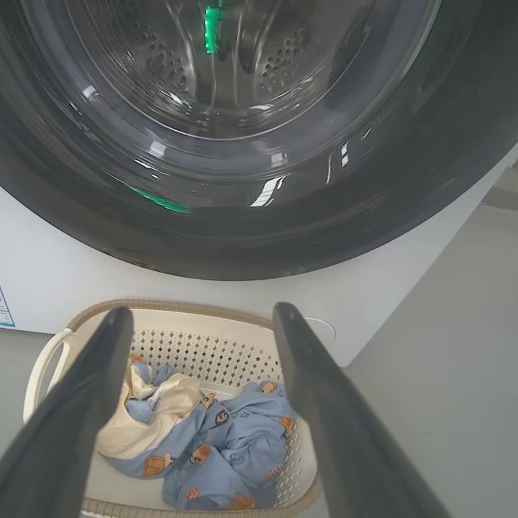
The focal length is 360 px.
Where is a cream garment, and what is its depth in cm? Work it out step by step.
Pixel: (128, 437)
Edges: (129, 458), (166, 379)
Apparent size = sqrt((166 - 129)^2 + (458 - 379)^2) = 87 px
Physical size ≈ 9.4 cm
Distance = focal length * physical size / apparent size = 360 * 9.4 / 87 = 38.9 cm
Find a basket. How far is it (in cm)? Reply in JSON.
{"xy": [214, 342], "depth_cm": 47.9}
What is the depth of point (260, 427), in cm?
37.1
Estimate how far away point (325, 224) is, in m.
0.322
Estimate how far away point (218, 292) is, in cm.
44.9
